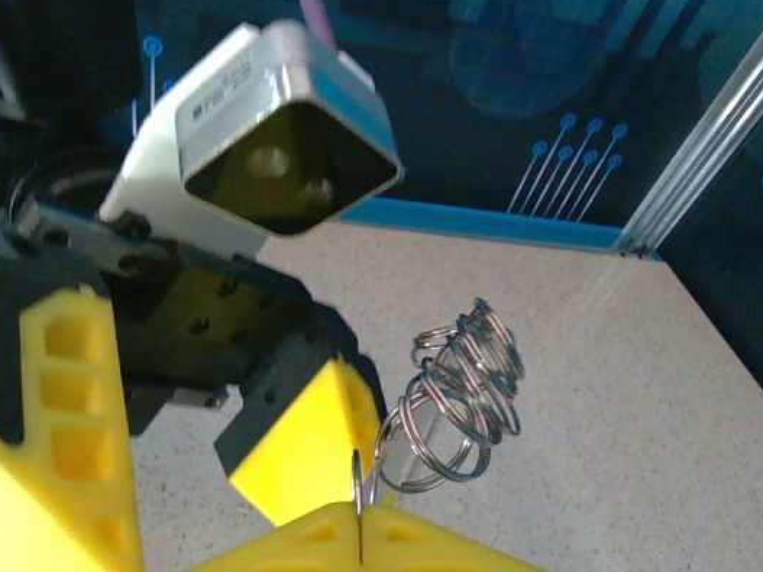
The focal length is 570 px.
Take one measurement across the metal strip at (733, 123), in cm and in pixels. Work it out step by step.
Real size ≈ 5.5 cm
Edges: (710, 106), (747, 134)
Size in pixels = √((747 - 710)² + (134 - 106)²) = 46 px
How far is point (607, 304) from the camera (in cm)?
65.4
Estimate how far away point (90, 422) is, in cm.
10.3
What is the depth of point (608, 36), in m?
0.604
